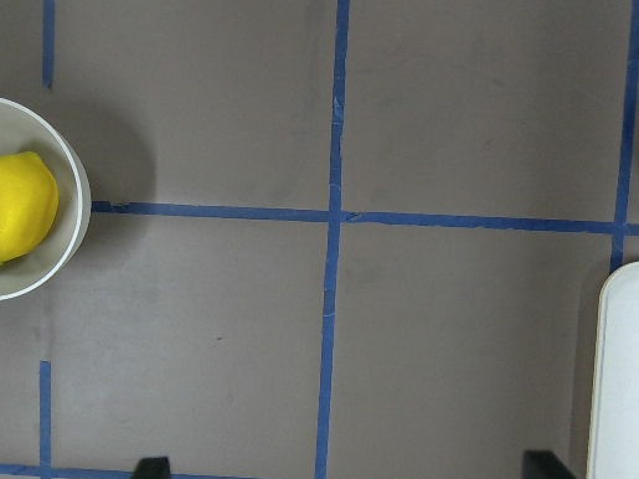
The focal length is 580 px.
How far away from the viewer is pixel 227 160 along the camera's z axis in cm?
48.6

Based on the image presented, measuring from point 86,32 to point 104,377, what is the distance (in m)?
0.294

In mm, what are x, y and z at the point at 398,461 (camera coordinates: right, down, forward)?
(70, 194, 502)

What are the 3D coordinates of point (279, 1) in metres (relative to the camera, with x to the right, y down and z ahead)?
(-0.033, -0.194, 0.478)

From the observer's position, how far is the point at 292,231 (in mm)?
490

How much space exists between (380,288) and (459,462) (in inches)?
6.64

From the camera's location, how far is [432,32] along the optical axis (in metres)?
0.480

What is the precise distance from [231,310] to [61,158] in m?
0.194

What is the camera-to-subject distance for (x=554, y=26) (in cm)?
48.0

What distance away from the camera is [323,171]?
0.487 m

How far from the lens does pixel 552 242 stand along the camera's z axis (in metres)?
0.491

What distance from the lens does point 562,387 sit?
498mm

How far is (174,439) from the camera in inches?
19.73

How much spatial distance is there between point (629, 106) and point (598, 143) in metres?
0.038

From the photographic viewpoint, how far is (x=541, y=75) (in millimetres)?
482

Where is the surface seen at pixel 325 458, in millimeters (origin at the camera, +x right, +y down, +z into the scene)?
(5, 193, 502)

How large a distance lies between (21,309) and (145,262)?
0.119 m

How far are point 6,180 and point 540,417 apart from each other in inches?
18.77
